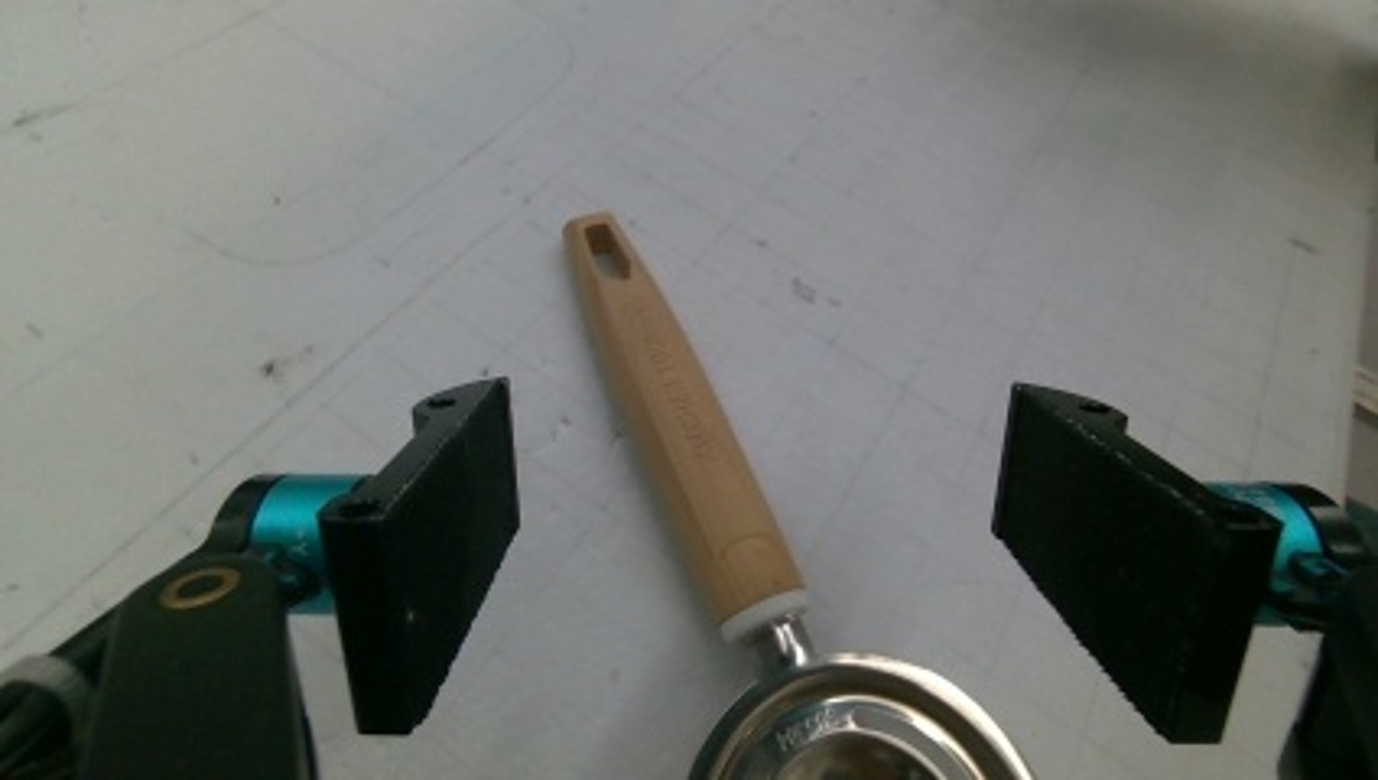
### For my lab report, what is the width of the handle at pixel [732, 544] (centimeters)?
I'd say 2.1 centimeters.

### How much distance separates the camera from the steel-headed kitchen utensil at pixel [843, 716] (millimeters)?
It's about 145 millimeters away.

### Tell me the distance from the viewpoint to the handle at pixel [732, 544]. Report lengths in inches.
I'd say 5.9 inches.

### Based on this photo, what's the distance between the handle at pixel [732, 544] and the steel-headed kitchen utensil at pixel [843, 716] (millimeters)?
Estimated: 41 millimeters.

